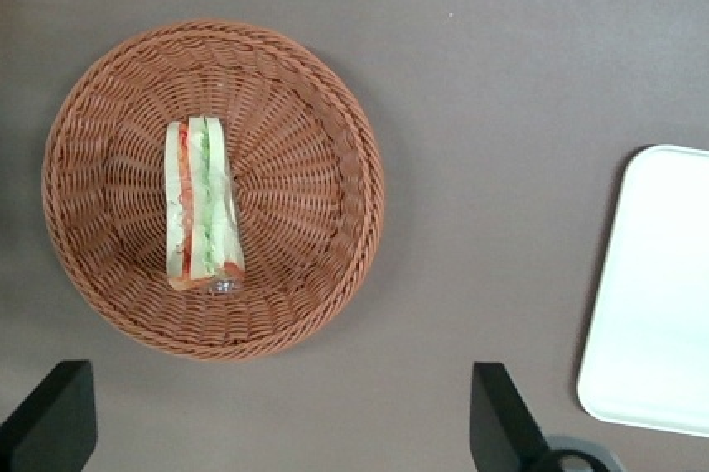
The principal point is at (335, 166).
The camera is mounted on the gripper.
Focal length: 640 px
Vector, fingertips to the sandwich, camera axes x forward, y left, z up, m.
Answer: (0.327, 0.088, -0.016)
